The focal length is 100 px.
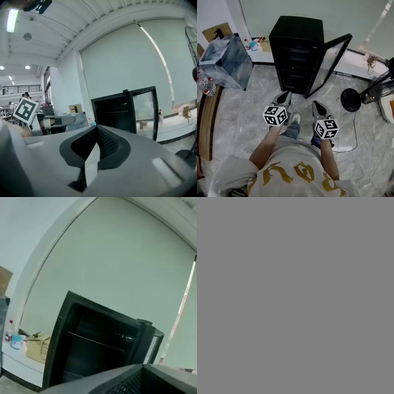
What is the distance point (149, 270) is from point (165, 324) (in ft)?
2.28

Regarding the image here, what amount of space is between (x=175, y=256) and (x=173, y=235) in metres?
0.35

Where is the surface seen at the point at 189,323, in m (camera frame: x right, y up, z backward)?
(1.245, -0.369, -1.038)

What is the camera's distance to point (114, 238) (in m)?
1.15

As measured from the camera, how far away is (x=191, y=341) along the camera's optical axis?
100.4 cm

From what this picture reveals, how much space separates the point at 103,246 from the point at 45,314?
0.90 metres

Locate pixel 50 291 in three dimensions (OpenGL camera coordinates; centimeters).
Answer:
(-48.2, 4.7, -109.3)

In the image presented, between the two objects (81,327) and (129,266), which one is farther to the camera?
(129,266)

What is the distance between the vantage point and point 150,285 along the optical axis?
1.09 meters

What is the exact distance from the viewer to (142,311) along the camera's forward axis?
105.7 cm

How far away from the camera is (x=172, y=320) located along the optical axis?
3.416 ft

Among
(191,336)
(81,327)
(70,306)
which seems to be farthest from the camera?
(191,336)

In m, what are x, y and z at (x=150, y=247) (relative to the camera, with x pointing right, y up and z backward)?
(0.589, 0.626, -1.144)

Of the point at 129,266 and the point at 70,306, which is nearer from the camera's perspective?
the point at 70,306

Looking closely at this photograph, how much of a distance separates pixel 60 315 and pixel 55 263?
2.829 feet

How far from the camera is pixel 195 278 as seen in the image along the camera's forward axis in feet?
3.66

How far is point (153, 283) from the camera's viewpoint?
42.97 inches

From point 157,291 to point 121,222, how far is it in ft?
3.14

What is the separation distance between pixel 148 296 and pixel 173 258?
67.7cm

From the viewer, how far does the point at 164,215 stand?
1.16 m

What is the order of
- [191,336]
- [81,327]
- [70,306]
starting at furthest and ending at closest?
[191,336], [81,327], [70,306]

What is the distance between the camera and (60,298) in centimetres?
108.1
